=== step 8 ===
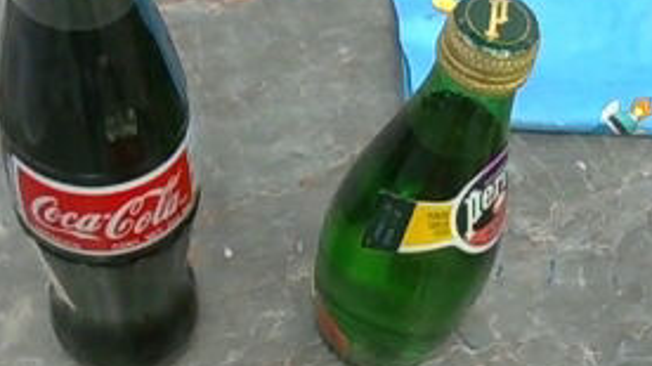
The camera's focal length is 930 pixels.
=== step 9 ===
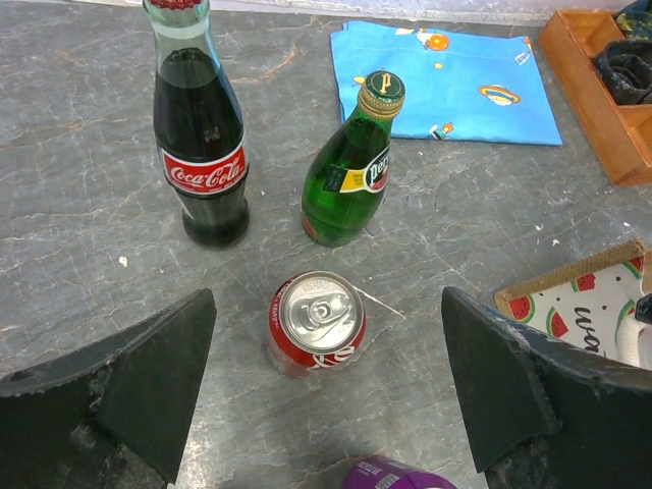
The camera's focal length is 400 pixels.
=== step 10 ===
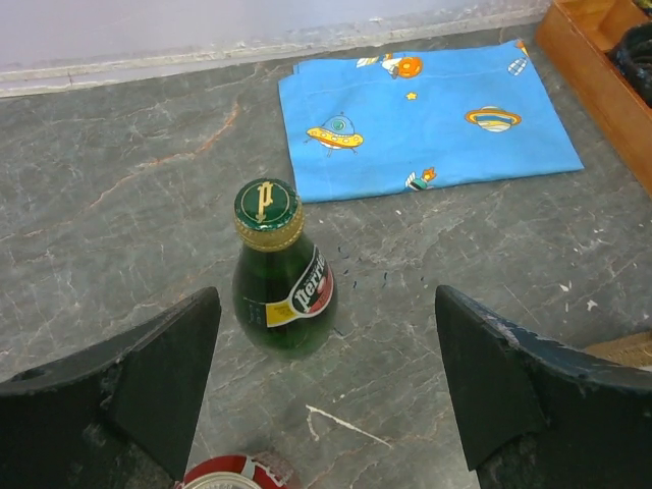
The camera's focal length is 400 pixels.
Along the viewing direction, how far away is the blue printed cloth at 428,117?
The camera is 40.6 cm from the blue printed cloth at 428,117.

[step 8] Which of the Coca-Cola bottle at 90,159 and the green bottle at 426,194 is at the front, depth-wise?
The Coca-Cola bottle.

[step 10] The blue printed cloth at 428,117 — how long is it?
That's around 28.3 cm.

